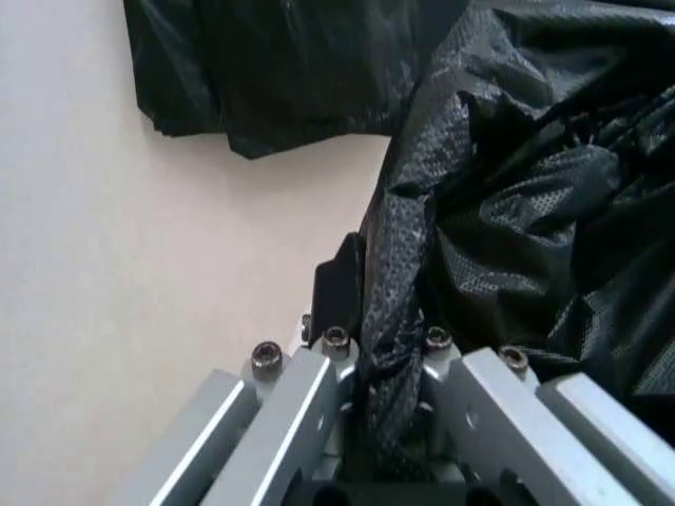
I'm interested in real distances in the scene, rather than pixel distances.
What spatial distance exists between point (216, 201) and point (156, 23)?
0.469 feet

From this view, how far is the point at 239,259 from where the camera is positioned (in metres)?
0.418

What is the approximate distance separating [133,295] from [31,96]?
0.162m

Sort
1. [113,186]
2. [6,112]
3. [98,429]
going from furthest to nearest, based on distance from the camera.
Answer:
[98,429]
[113,186]
[6,112]

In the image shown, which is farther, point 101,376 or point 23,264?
point 101,376

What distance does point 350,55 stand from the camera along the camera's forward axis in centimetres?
33.6

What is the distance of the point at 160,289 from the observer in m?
0.379

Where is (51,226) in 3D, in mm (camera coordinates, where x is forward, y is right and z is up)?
(310, -266, 23)

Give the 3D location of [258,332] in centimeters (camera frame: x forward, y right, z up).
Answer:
(46.4, -10.7, -7.6)

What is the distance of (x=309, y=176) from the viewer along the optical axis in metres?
0.434

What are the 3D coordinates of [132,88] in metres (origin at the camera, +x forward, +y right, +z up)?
(0.311, -0.191, 0.119)

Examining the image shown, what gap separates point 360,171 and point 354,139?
0.035 metres

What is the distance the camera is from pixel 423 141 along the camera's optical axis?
108 millimetres

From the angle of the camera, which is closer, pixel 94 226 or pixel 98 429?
pixel 94 226

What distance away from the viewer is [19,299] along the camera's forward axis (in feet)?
1.030

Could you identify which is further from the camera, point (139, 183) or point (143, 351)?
point (143, 351)

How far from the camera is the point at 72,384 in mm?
360

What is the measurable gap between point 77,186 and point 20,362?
146 mm

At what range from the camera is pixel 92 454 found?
39.3cm

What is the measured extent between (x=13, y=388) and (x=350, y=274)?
40.1 cm

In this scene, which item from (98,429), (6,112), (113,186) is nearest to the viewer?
(6,112)

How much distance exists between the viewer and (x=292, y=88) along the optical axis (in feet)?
1.065

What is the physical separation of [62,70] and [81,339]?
0.654 feet
